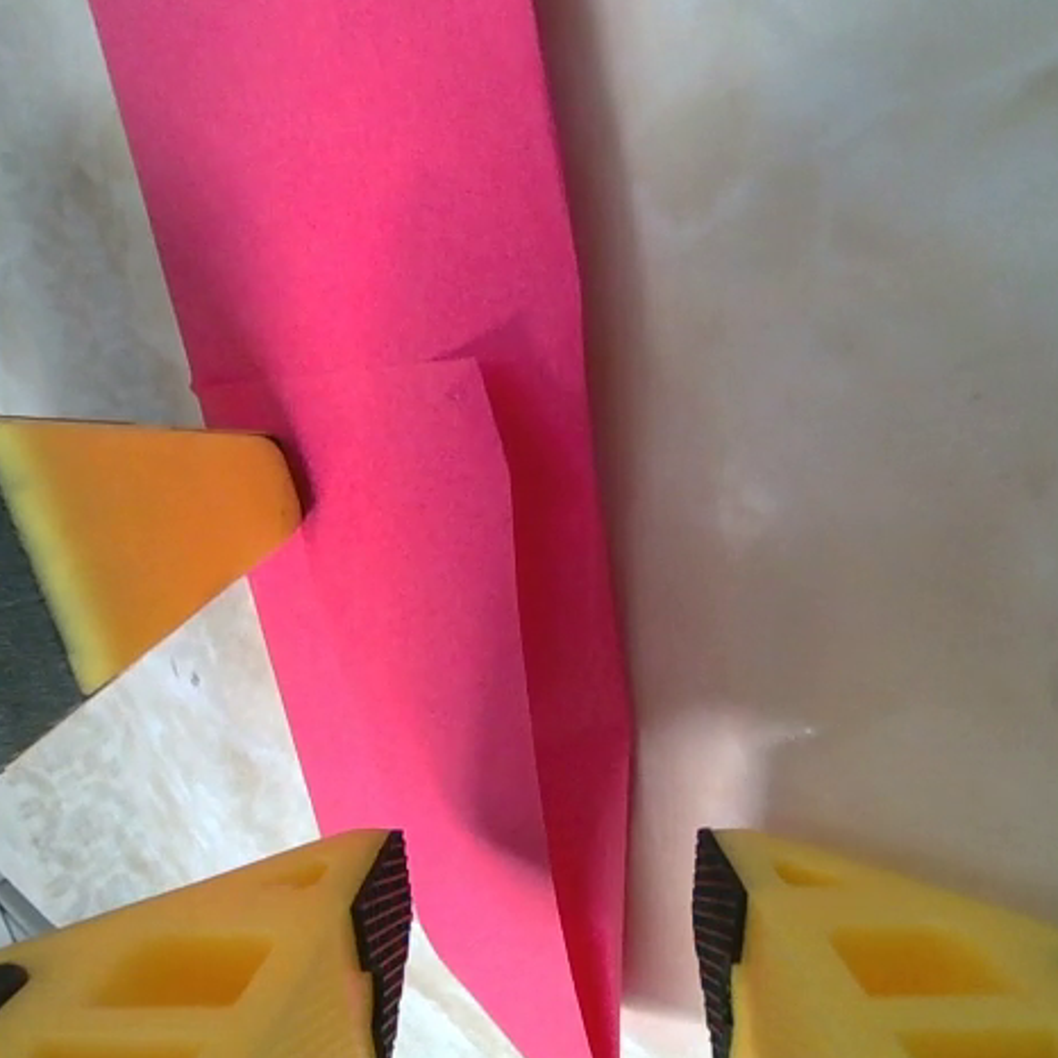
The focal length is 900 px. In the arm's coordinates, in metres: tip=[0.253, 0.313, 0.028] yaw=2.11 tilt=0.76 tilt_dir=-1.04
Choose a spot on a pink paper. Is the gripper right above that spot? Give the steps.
Pink paper: pixel (343, 137)
Where the gripper would land: (659, 785)
Error right in the picture ≈ -0.047 m
Error up in the picture ≈ 0.069 m
Picture right, in the arm's axes = (cos(yaw), sin(yaw)) = (cos(2.11), sin(2.11)) = (-0.513, 0.858)
Picture up, in the arm's axes = (-sin(yaw), cos(yaw)) = (-0.858, -0.513)
Move = error right × picture right + error up × picture up = -0.047 × (-0.513, 0.858) + 0.069 × (-0.858, -0.513) = (-0.035, -0.076) m
Goal = tip + move = (0.253, 0.313) + (-0.035, -0.076) = (0.218, 0.237) m
Length of the move = √((-0.035)² + (-0.076)²) = 0.084 m
Lined up (within 0.02 m)? 0.084 ≥ 0.02, so no
